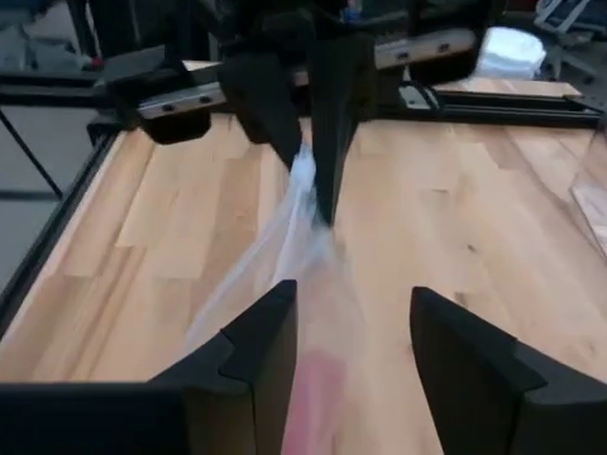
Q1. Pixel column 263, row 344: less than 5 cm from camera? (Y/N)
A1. N

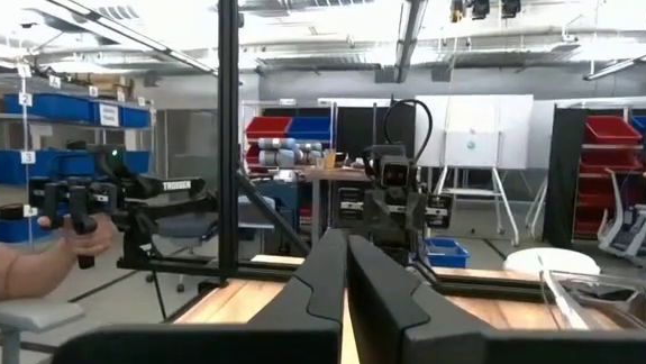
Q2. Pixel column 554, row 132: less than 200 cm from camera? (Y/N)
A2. N

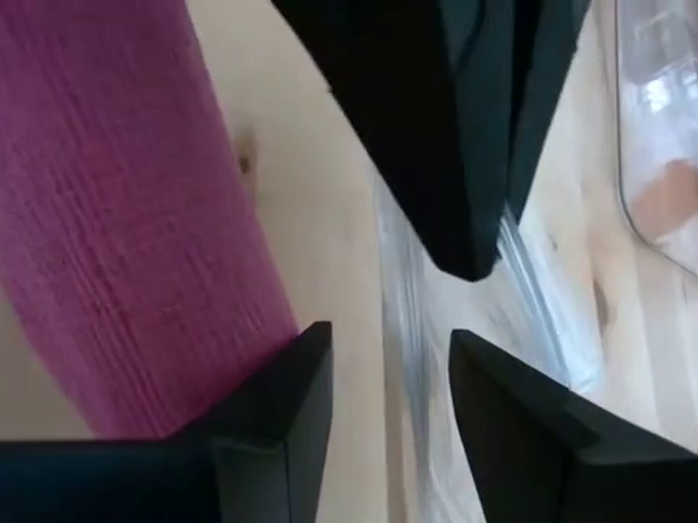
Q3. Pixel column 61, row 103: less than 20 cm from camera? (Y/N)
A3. Y

